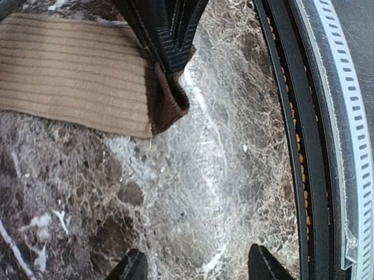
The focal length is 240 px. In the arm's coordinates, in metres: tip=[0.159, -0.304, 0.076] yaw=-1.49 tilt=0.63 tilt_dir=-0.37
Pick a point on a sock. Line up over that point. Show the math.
Sock: at (67, 73)
Going straight down, the gripper lands at: (169, 225)
Error right in the image ≈ -0.072 m
Error up in the image ≈ 0.102 m
Image right, in the arm's axes = (cos(yaw), sin(yaw)) = (cos(-1.49), sin(-1.49)) = (0.081, -0.997)
Image up, in the arm's axes = (-sin(yaw), cos(yaw)) = (0.997, 0.081)
Move = error right * image right + error up * image up = -0.072 * (0.081, -0.997) + 0.102 * (0.997, 0.081) = (0.096, 0.080) m
New position = tip + move = (0.159, -0.304) + (0.096, 0.080) = (0.255, -0.224) m
Length of the move = sqrt(0.096^2 + 0.080^2) = 0.125 m
Lined up before the move (within 0.02 m)? 0.125 >= 0.02, so no
